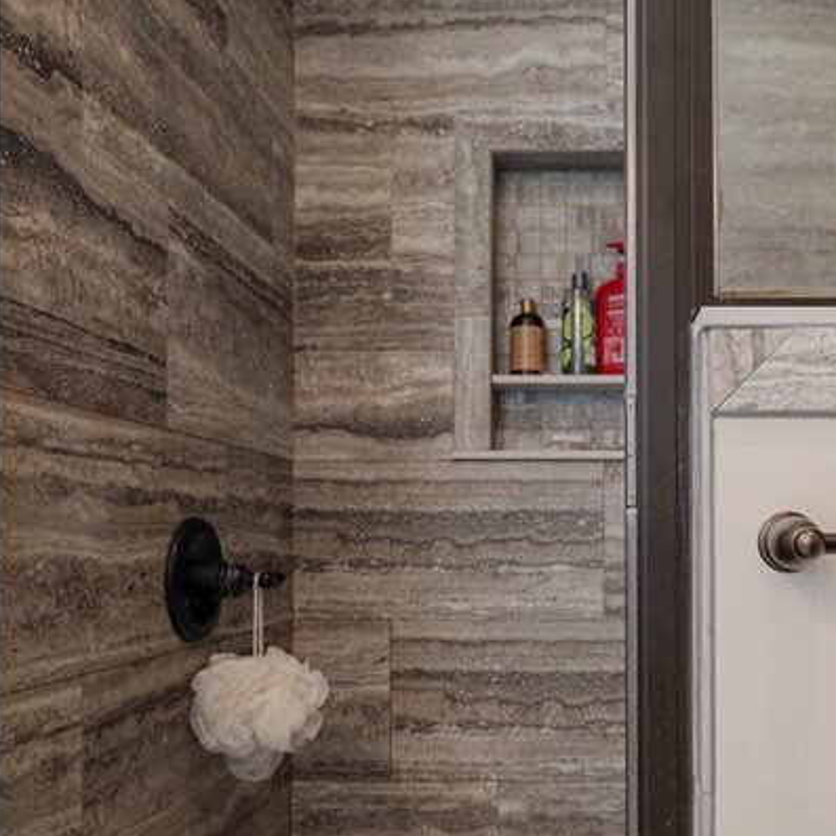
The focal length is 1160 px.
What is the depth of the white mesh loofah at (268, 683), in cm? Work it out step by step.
Endpoints: (256, 584), (248, 783)
Real size: about 29.0 cm
Apparent size = sqrt((256 - 248)^2 + (783 - 584)^2) = 199 px
Distance from the camera = focal length * real size / apparent size = 1160 * 29.0 / 199 = 169.0 cm
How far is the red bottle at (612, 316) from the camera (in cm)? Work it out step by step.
Endpoints: (610, 241), (609, 375)
Real size: about 25.6 cm
Apparent size = sqrt((610 - 609)^2 + (375 - 241)^2) = 134 px
Distance from the camera = focal length * real size / apparent size = 1160 * 25.6 / 134 = 221.6 cm
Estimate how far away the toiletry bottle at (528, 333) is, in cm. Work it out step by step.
Endpoints: (528, 299), (527, 376)
Real size: about 14.8 cm
Apparent size = sqrt((528 - 527)^2 + (376 - 299)^2) = 77 px
Distance from the camera = focal length * real size / apparent size = 1160 * 14.8 / 77 = 223.0 cm
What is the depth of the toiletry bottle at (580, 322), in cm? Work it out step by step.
Endpoints: (578, 269), (577, 376)
Real size: about 20.6 cm
Apparent size = sqrt((578 - 577)^2 + (376 - 269)^2) = 107 px
Distance from the camera = focal length * real size / apparent size = 1160 * 20.6 / 107 = 223.3 cm
